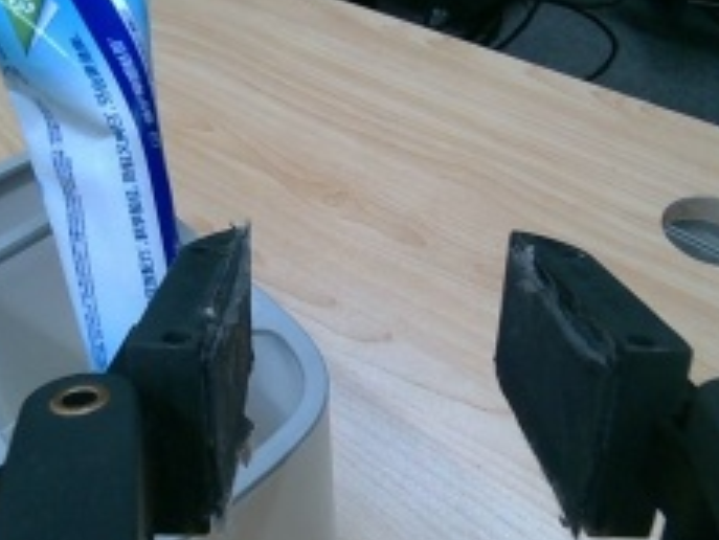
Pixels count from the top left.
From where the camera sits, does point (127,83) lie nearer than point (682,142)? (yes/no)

yes

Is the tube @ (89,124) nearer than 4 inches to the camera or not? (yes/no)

no

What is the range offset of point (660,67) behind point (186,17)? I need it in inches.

40.6

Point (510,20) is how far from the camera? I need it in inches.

66.0

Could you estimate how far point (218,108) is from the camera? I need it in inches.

16.8

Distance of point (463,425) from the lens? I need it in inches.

11.1

